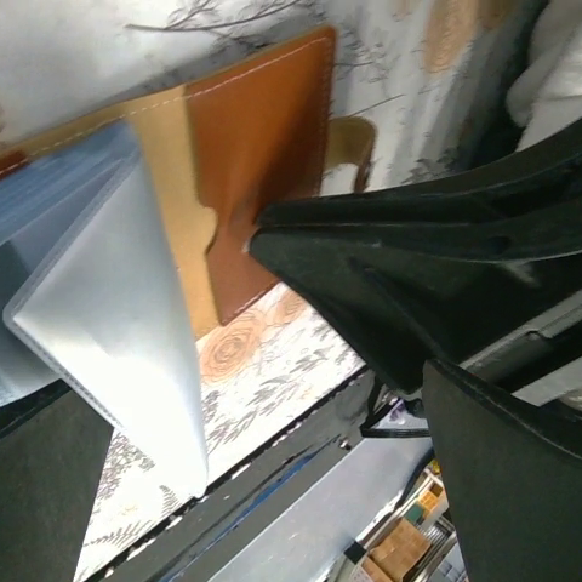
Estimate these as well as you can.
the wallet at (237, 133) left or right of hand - left
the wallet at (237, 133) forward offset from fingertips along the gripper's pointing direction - 6.0 centimetres
